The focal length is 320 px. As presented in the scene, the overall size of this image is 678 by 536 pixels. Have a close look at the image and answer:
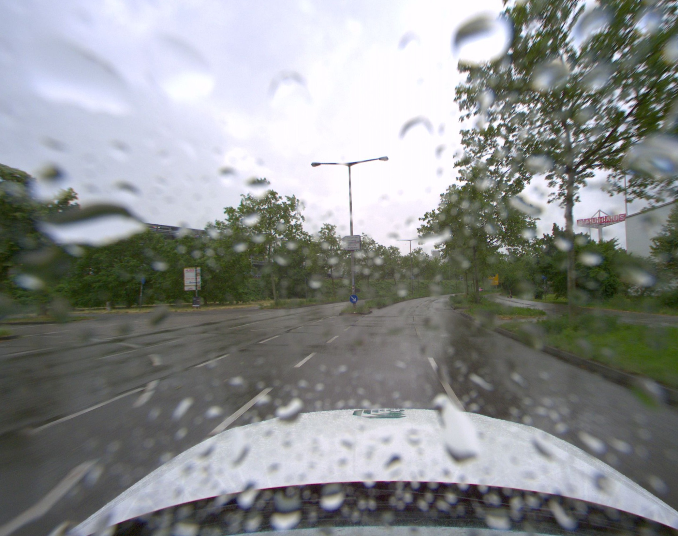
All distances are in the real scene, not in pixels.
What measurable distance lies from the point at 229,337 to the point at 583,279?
23.0m

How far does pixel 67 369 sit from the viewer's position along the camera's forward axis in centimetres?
695

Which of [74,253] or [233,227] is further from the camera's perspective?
[74,253]

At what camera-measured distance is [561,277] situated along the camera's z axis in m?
21.0

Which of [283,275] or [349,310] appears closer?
[349,310]

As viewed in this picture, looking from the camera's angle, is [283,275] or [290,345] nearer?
[290,345]

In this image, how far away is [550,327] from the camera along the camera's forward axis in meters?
8.66

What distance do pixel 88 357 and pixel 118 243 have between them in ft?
145

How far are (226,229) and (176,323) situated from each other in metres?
14.7

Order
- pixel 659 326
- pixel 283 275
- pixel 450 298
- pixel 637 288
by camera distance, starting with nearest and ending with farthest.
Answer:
pixel 659 326 → pixel 637 288 → pixel 450 298 → pixel 283 275

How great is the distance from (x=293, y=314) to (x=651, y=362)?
1802cm

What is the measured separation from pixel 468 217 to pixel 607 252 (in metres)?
9.41

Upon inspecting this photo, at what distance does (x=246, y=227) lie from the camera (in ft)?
99.7

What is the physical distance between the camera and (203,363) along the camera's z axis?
6932mm

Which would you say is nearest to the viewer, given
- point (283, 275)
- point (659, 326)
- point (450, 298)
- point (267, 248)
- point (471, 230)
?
point (659, 326)

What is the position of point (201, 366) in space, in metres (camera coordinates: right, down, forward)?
(-2.74, 1.99, 6.67)

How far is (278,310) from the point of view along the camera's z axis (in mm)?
25736

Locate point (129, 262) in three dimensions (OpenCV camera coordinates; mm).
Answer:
(-23224, -446, 38708)

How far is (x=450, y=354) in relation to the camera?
22.7 feet

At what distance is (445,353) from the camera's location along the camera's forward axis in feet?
23.4

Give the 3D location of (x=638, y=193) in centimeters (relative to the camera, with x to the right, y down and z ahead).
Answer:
(1031, -255, 993)

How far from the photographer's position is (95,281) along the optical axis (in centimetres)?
3792

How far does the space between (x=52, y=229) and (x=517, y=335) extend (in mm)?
24556
